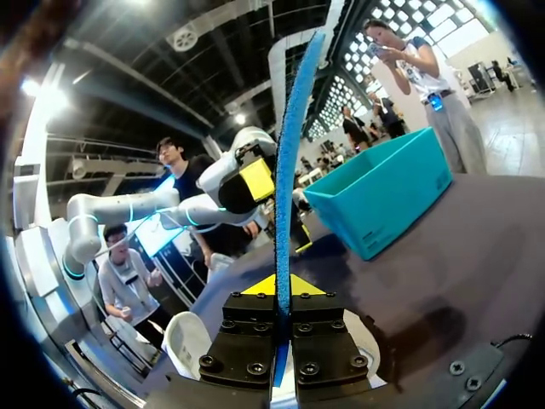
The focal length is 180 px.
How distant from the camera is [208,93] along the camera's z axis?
15.035 feet

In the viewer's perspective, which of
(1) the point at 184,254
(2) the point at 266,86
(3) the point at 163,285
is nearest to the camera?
(3) the point at 163,285

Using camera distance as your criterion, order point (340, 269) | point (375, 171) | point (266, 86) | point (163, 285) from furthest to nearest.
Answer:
point (266, 86) > point (163, 285) > point (340, 269) > point (375, 171)

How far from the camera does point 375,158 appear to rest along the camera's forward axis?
1.841 ft

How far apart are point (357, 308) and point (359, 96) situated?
26.115 feet

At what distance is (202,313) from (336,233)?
1.722 ft

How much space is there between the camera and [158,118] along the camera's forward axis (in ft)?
12.315

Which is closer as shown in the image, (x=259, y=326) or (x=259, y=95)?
(x=259, y=326)

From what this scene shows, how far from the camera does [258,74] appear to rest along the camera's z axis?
193.11 inches

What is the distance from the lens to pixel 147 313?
3.275 feet

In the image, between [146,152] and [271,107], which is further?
[271,107]

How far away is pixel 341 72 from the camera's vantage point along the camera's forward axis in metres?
5.712

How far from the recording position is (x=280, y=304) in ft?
0.280

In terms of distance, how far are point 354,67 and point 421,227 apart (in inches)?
303.29

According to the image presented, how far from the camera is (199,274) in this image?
10.127 feet

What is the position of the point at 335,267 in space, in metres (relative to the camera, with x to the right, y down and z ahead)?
(0.105, 0.119, 0.348)

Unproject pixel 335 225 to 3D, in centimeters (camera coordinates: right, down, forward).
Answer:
(11.4, 3.6, 39.2)

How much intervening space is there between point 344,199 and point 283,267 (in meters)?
0.218

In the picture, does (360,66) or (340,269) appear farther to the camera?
(360,66)

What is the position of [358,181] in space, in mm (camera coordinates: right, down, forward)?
(118, -44, 269)

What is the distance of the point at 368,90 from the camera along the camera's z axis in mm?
5296

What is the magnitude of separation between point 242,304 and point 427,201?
380 mm

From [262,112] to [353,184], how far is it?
7584mm
